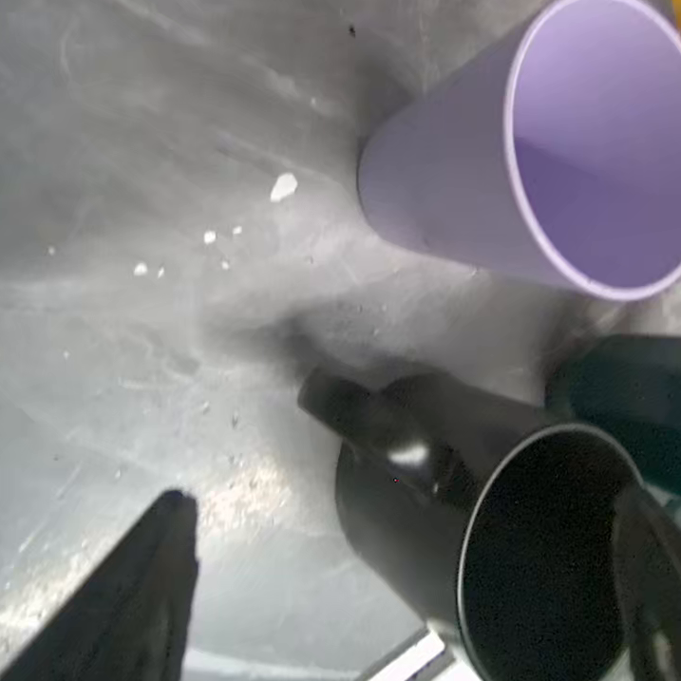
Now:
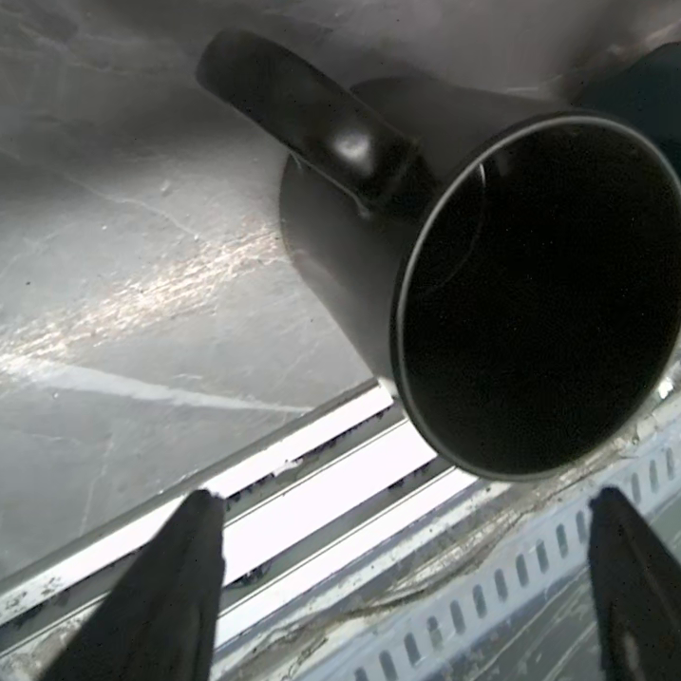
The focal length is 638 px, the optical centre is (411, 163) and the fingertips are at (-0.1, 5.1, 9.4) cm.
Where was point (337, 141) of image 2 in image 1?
[404, 452]
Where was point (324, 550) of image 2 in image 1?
out of view
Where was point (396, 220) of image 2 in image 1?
[448, 508]
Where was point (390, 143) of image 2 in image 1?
[440, 452]
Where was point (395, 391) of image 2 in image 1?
[454, 635]
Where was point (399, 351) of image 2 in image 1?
[462, 610]
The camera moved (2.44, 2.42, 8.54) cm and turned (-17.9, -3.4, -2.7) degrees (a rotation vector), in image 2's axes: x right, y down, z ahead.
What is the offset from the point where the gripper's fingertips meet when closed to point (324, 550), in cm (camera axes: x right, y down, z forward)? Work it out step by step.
Same point in image 1: out of view, so can't triangulate
Depth by eye ≈ 23.8 cm
Right of the camera ≈ -3.2 cm
Down from the camera ≈ 13.5 cm
From the fingertips = (right, down, depth) − fingertips = (-3.2, 13.5, 23.8) − (-0.1, 5.1, 9.4) = (-3.1, 8.4, 14.4) cm
Between the fingers? no
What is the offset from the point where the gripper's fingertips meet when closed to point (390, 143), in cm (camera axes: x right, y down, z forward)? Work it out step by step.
Same point in image 1: (440, 452)
Lens distortion: small, but non-square pixels can throw off triangulation
Depth by eye ≈ 13.6 cm
Right of the camera = (x − centre x) × depth ÷ focal length = (390 − 411) × 13.6 ÷ 638 = -0.4 cm
Down from the camera = (y − centre y) × depth ÷ focal length = (143 − 163) × 13.6 ÷ 638 = -0.4 cm
From the fingertips = (right, down, depth) − fingertips = (-0.4, -0.4, 13.6) − (-0.1, 5.1, 9.4) = (-0.3, -5.5, 4.2) cm
Between the fingers? no
